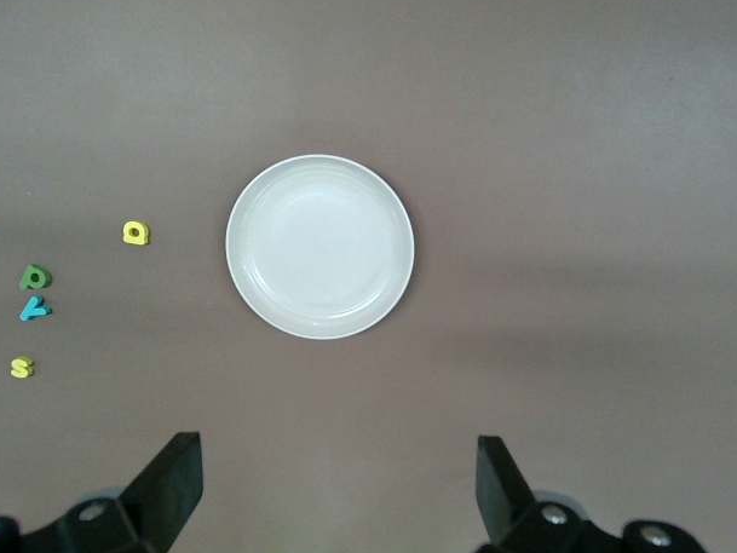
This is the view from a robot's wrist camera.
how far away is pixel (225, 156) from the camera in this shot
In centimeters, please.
49.9 centimeters.
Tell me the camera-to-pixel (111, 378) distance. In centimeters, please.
57.1 centimeters.
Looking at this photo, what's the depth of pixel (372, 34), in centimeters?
46.3 centimeters.
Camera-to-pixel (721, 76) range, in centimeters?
45.9 centimeters.
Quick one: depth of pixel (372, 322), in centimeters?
51.5 centimeters.
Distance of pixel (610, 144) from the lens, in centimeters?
47.9 centimeters.
